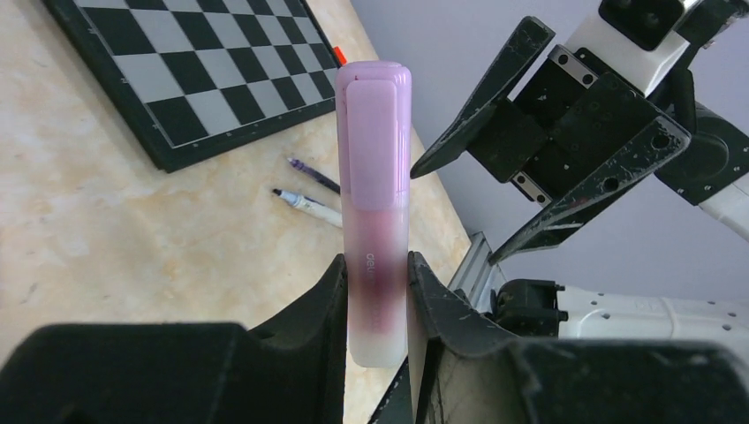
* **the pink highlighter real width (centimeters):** 2.2
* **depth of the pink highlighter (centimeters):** 11.0
